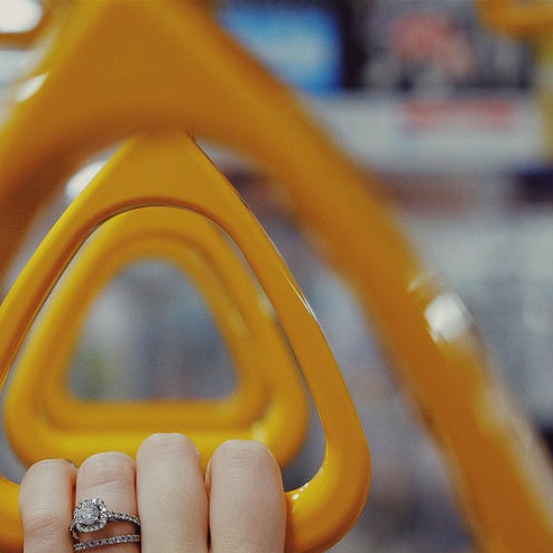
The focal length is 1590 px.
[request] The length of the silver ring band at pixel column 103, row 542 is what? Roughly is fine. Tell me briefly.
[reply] Around 2 cm long.
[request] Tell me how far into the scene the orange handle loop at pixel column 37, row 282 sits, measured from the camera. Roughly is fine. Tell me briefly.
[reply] Roughly 45 cm.
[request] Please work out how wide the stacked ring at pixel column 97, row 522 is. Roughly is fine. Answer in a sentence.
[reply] That'd be about 2 cm.
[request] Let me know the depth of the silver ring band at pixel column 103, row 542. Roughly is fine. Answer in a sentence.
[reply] That's 46 cm.
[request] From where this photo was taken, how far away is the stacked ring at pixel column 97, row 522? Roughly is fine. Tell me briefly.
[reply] Estimated at 45 cm.
